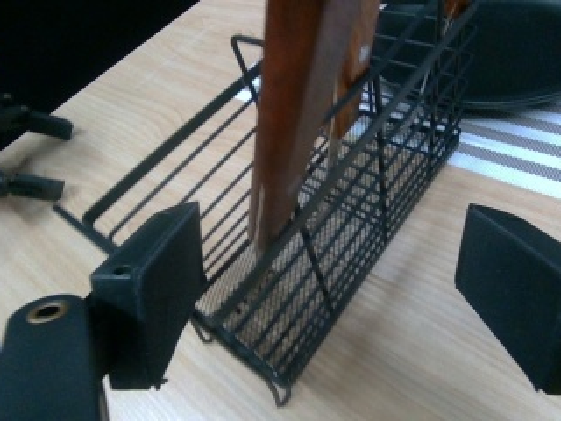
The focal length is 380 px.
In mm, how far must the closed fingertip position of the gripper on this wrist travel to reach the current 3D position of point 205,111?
106

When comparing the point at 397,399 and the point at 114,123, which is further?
the point at 114,123

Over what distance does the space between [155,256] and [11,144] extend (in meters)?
0.497

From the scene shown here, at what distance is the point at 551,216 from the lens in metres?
0.243

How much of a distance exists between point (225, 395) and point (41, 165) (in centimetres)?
33.9

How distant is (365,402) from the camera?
0.205m

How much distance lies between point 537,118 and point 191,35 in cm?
42.6

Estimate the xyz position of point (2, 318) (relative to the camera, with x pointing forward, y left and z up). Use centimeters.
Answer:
(30.5, 22.0, -8.6)

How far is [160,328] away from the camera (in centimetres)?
7.5

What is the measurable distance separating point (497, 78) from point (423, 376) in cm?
25.5

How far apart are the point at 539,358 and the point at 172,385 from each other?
8.61 inches

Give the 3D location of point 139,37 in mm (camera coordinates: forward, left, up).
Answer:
(1106, 406, 499)

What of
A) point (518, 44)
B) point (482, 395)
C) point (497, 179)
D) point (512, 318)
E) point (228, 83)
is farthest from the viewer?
point (228, 83)

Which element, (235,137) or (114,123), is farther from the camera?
(114,123)

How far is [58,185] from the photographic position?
1.188ft

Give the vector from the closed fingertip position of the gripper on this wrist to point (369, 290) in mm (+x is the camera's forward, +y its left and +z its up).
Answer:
(131, -45, -43)

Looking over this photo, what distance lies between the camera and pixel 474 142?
0.963ft

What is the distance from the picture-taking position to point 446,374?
204mm

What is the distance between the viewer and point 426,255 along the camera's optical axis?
0.248 metres

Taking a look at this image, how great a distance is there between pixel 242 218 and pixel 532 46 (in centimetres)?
29.7

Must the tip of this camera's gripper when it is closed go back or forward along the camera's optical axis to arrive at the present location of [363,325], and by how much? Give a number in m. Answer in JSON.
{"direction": "forward", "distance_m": 0.118}

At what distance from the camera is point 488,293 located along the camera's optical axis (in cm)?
8.8

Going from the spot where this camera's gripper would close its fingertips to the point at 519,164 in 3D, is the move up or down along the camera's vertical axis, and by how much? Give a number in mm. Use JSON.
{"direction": "up", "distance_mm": 43}

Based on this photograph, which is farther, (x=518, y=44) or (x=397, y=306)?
(x=518, y=44)

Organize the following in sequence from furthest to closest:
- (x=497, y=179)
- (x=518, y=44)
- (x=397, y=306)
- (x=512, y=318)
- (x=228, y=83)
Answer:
(x=228, y=83) → (x=518, y=44) → (x=497, y=179) → (x=397, y=306) → (x=512, y=318)

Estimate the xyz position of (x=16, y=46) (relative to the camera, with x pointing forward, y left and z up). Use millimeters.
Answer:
(871, 595, 370)

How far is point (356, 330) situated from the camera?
229 millimetres
